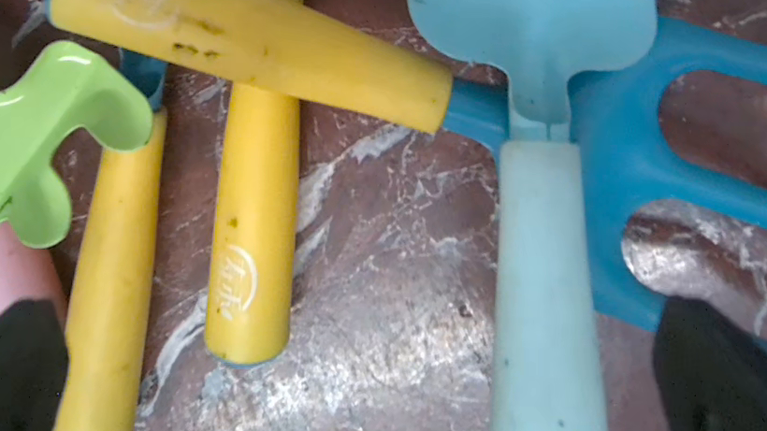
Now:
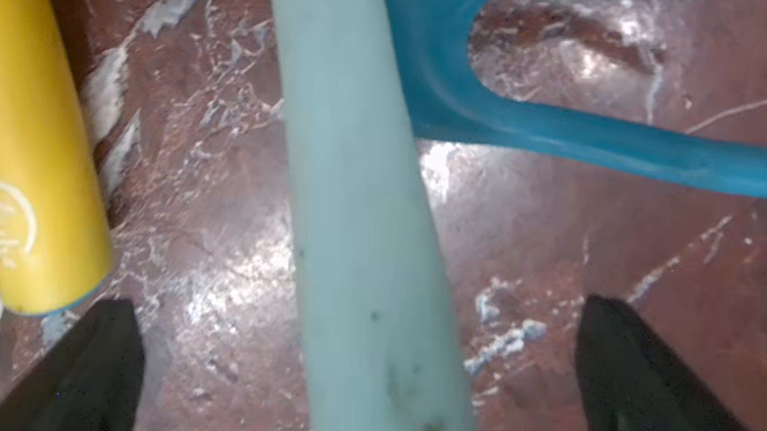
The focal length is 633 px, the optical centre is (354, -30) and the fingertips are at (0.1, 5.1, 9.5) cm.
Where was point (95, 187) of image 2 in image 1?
[291, 271]
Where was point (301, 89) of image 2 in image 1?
[520, 241]
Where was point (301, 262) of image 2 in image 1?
[503, 370]
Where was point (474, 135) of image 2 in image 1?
[614, 310]
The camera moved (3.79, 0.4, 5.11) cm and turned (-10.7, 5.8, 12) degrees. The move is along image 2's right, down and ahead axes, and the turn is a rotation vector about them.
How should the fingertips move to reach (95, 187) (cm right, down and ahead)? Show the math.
In image 1: (291, 271)
Lens distortion: small
With the camera's turn undone = (291, 271) rotated by (10.7, -5.8, -12) degrees = (281, 152)
Shift in x = 281 - 95 = 186 px
Pixels from centre = 281 - 354 = -73 px
Depth = (focal length * move right - pixels from centre * move ahead) / shift = (633 * 3.79 - (-73) * 5.11) / 186 = (2399.07 - (-373.03)) / 186 = 2772.1 / 186 = 14.9 cm
Right of the camera: about -6.1 cm
Down from the camera: about 4.8 cm
From the fingertips = (right, down, depth) - fingertips = (-6.1, 4.8, 14.9) - (0.1, 5.1, 9.5) = (-6.2, -0.3, 5.4) cm
Would the fingertips close on that exact spot? no
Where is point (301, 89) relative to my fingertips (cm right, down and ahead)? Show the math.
In image 1: (520, 241)
Lens distortion: small
With the camera's turn undone = (520, 241) rotated by (10.7, -5.8, -12) degrees = (483, 76)
Shift in x = 483 - 301 = 182 px
Pixels from centre = 483 - 354 = 129 px
Depth = (focal length * move right - pixels from centre * move ahead) / shift = (633 * 3.79 - 129 * 5.11) / 182 = (2399.07 - 659.19) / 182 = 1739.88 / 182 = 9.6 cm
Right of the camera = (x - centre x) * depth / focal length = (301 - 354) * 9.6 / 633 = -0.8 cm
Down from the camera = (y - centre y) * depth / focal length = (89 - (-30)) * 9.6 / 633 = 1.8 cm
From the fingertips = (right, down, depth) - fingertips = (-0.8, 1.8, 9.6) - (0.1, 5.1, 9.5) = (-0.9, -3.3, 0.1) cm
Would the fingertips close on that exact spot? no
